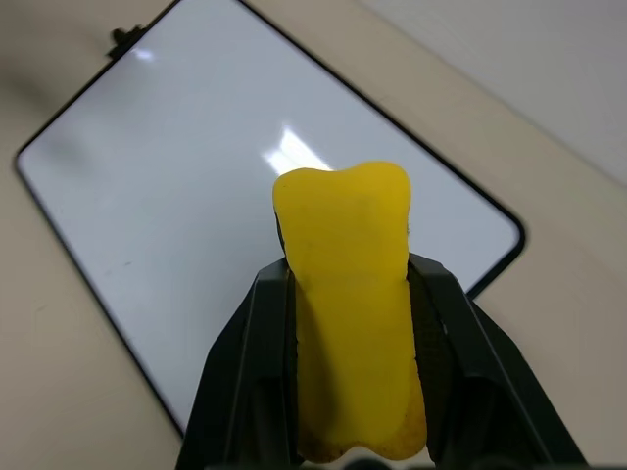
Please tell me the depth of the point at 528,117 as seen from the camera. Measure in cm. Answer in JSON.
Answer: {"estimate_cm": 21.5}
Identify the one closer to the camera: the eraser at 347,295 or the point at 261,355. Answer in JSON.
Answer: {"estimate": "point at 261,355"}
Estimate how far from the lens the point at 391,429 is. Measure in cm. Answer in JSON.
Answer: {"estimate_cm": 8.1}
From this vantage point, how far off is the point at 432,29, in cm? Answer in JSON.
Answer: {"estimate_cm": 23.9}
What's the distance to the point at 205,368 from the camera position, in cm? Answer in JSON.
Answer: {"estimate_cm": 6.5}
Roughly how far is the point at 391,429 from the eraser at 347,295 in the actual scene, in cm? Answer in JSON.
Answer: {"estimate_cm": 3.0}
